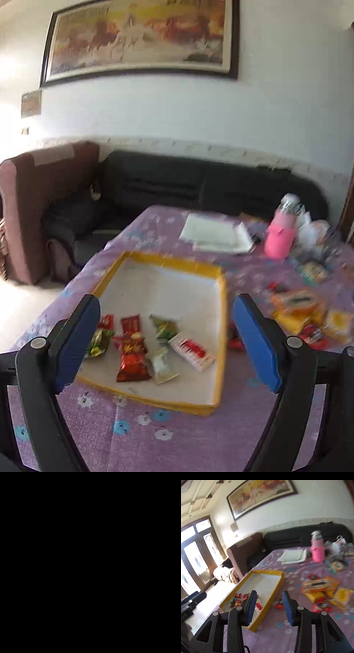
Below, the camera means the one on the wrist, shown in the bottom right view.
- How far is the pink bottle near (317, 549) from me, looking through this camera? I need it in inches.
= 15.6
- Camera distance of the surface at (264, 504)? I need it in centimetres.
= 151.7
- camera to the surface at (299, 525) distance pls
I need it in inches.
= 57.6
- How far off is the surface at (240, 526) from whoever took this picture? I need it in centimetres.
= 217.6
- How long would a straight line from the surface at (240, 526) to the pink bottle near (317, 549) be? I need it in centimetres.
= 237.4
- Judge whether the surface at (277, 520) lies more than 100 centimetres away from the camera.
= yes
